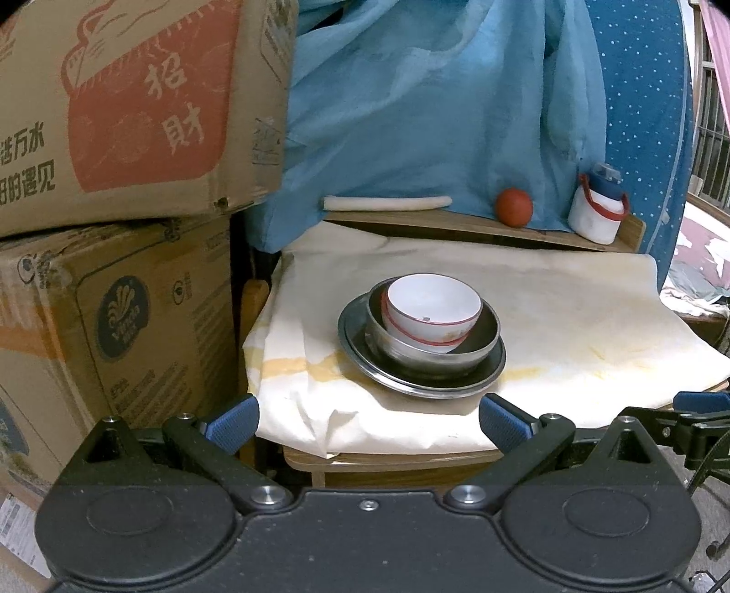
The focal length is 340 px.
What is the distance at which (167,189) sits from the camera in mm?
138

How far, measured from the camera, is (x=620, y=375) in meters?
0.327

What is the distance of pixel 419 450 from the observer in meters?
0.243

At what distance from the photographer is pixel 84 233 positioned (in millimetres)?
125

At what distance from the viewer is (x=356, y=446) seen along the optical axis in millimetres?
239

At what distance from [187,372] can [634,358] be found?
51.1 cm

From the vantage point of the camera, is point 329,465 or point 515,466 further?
point 329,465

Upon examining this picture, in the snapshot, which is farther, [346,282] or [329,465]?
[346,282]

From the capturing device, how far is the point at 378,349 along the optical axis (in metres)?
0.293

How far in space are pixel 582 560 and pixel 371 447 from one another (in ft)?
0.694

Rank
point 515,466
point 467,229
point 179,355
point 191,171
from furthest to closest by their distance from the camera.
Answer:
point 467,229, point 179,355, point 191,171, point 515,466

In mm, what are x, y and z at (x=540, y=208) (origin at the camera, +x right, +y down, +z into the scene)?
(338, -214, 569)

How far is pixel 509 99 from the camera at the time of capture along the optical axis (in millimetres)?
444

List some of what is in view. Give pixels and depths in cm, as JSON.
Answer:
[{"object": "steel plate", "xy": [365, 356], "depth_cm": 29.1}, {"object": "white bowl", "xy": [431, 313], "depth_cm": 28.5}, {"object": "steel bowl", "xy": [475, 342], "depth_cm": 29.2}]

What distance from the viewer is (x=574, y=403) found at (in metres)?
0.292

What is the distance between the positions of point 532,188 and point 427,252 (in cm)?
24.5

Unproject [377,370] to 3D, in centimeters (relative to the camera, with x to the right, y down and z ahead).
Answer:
(1.1, 4.1, 27.7)

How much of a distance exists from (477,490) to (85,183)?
21.5 cm
